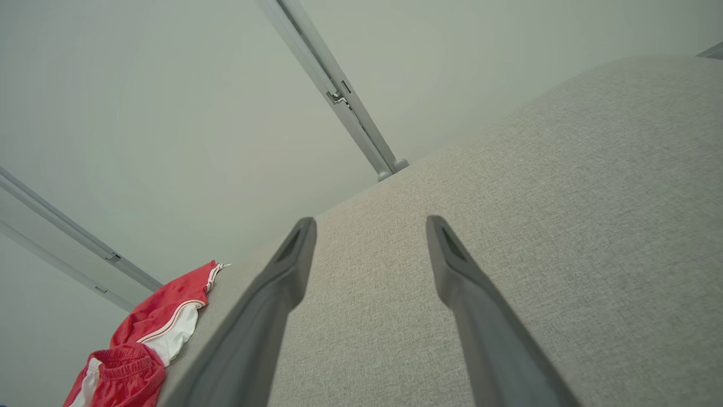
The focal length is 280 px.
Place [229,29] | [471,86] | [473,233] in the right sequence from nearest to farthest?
1. [473,233]
2. [229,29]
3. [471,86]

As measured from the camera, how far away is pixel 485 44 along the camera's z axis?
2.077ft

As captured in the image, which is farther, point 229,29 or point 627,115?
point 229,29

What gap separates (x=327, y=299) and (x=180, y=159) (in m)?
0.69

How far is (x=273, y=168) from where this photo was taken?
2.576 ft

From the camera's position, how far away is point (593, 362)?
6.01 inches

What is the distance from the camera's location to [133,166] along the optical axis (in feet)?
2.55

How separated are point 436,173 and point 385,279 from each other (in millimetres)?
175

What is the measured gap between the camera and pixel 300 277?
86 millimetres

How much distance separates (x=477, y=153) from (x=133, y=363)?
0.55 meters

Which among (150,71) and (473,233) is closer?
(473,233)

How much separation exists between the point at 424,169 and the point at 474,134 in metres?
0.09

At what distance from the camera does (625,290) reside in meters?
0.17

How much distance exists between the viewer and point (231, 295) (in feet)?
1.50

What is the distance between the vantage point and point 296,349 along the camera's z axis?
0.28 m

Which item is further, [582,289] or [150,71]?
[150,71]

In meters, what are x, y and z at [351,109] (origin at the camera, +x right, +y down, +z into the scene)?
(-0.027, -0.239, 0.710)

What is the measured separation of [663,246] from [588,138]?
0.461 ft

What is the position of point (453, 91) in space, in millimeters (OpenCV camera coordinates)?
(229, -277, 689)

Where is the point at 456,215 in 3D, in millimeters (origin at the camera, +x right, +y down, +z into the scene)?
(100, 14, 293)

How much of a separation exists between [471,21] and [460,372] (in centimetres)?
69.3

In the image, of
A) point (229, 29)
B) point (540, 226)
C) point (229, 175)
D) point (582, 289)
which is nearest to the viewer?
point (582, 289)

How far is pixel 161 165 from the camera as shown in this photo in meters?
0.78
